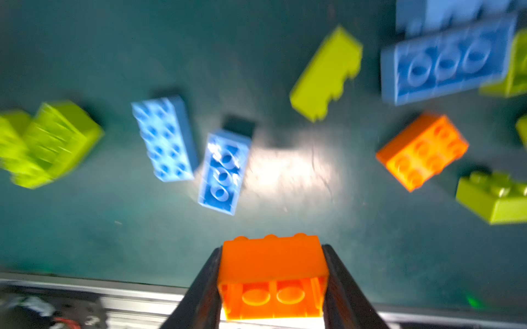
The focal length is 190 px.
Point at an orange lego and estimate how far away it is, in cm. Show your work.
Pixel: (273, 274)
Opposite edges: (218, 278), (328, 274)
Span in the image = sqrt((328 - 218)**2 + (278 - 274)**2) = 110 px
Actual span ~ 4.2 cm
Depth = focal length * actual span / span in the image = 190 * 4.2 / 110 = 7.3 cm
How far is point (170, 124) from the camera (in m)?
0.15
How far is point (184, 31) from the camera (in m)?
0.14
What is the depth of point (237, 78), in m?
0.15
